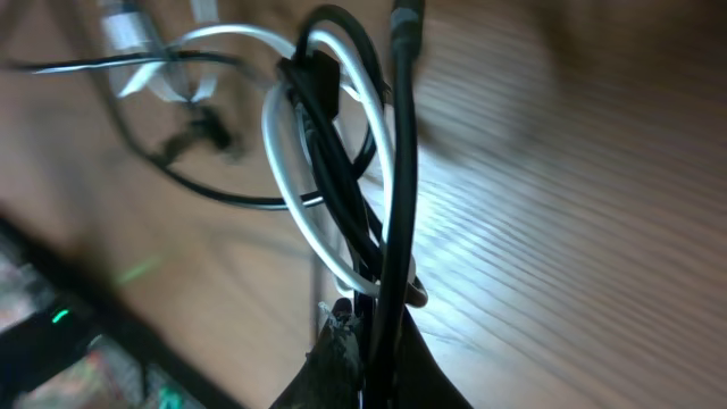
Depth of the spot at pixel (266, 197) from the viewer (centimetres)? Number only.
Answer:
21.3
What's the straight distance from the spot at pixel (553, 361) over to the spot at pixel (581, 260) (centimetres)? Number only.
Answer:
5.3
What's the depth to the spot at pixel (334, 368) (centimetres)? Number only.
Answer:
6.4
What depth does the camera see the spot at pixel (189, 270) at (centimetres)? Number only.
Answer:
28.3
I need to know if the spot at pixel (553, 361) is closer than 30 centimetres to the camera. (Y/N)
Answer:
Y
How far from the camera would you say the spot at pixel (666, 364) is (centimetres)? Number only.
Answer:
14.0
